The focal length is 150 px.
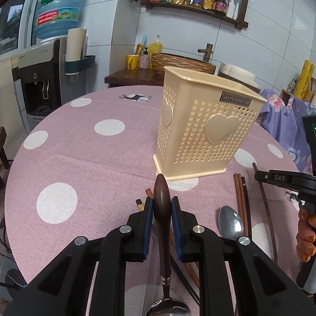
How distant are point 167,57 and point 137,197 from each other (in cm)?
69.8

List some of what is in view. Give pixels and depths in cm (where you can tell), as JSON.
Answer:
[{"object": "pink dotted tablecloth", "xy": [88, 165], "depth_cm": 22.8}, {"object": "cream perforated utensil holder", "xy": [208, 131], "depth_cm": 17.6}, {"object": "metal spoon", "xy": [230, 223], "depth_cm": 16.5}, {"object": "water dispenser", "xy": [38, 80]}]

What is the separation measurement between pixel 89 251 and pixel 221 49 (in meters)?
1.250

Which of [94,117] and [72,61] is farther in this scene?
[72,61]

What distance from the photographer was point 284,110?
585 millimetres

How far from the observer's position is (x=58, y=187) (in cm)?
18.7

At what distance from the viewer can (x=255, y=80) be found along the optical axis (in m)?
0.551

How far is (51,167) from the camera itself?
0.210 meters

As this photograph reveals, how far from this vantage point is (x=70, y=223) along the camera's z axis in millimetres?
153

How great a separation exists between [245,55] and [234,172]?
1.104 meters

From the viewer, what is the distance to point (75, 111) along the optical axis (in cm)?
35.7

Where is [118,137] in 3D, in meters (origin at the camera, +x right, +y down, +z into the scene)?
(-0.080, -0.041, 0.293)

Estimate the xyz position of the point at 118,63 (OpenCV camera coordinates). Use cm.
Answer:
(-24.9, -59.0, 77.3)

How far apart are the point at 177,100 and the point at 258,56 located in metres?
1.226

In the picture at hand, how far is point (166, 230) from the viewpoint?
0.108m

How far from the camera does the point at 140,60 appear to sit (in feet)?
2.845

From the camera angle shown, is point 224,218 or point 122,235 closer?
point 122,235

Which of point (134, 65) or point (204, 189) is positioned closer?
point (204, 189)
